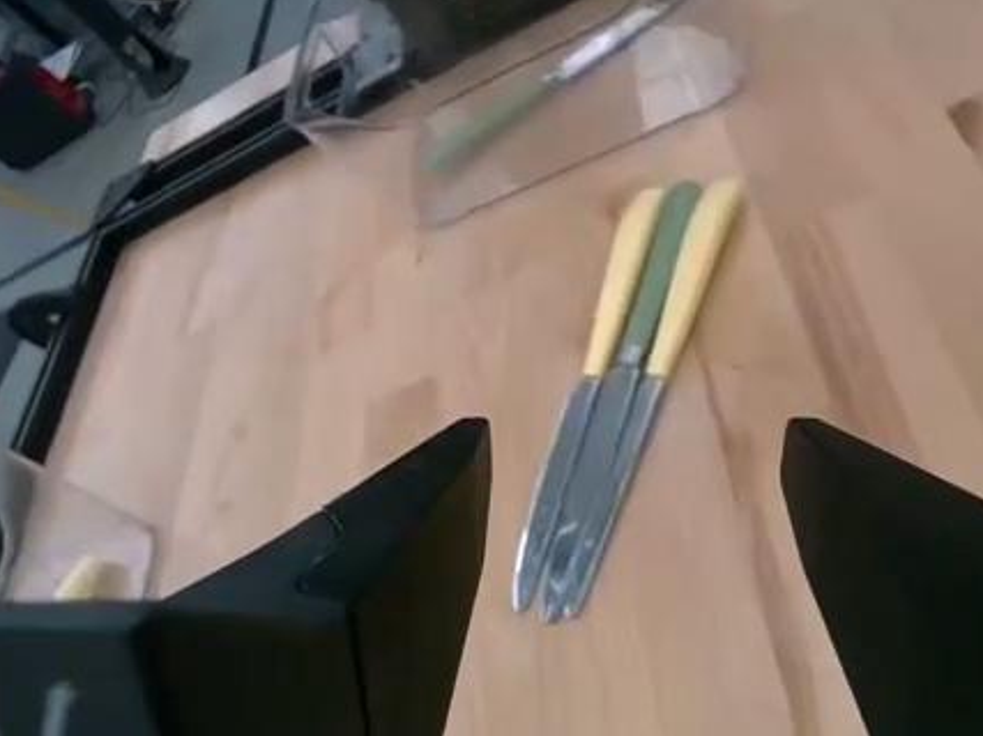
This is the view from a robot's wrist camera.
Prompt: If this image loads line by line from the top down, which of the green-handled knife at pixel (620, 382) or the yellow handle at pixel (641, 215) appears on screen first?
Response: the yellow handle

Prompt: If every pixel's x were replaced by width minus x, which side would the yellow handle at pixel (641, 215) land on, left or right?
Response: left

